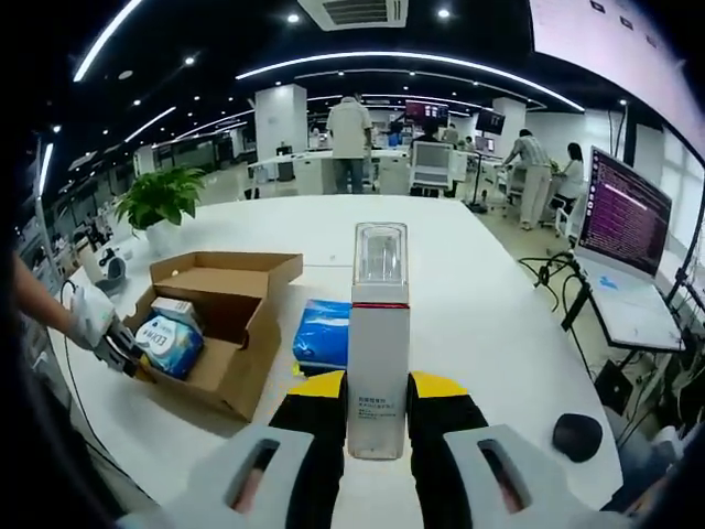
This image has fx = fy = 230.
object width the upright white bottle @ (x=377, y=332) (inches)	1.1
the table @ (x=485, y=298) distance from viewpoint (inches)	16.9
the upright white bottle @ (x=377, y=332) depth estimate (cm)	10.2
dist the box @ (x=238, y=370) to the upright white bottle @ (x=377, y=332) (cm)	20.6
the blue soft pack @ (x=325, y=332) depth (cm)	28.4
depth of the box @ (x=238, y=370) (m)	0.212
